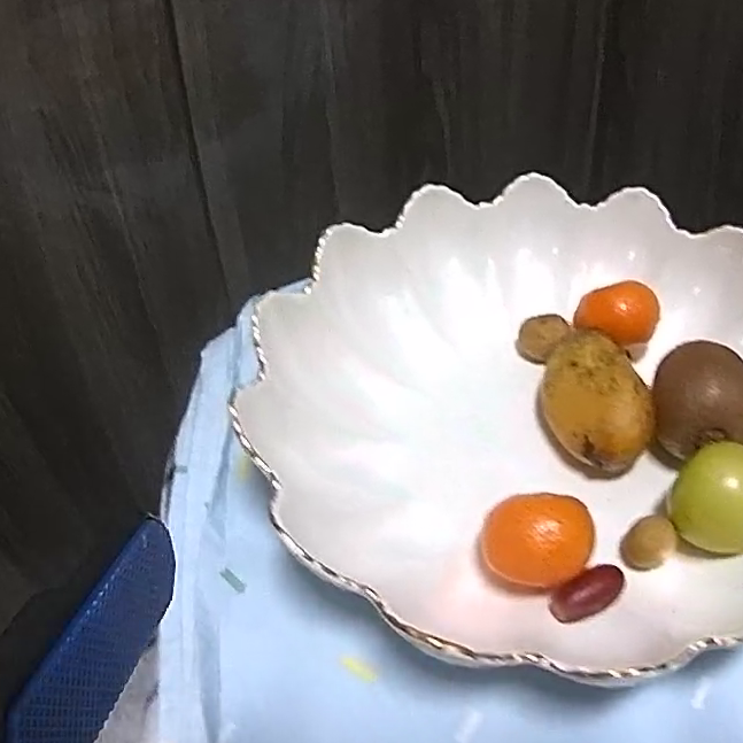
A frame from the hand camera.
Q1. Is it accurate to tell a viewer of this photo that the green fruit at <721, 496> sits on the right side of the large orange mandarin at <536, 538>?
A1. Yes.

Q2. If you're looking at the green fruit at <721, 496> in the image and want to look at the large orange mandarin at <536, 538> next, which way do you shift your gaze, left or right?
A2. Left.

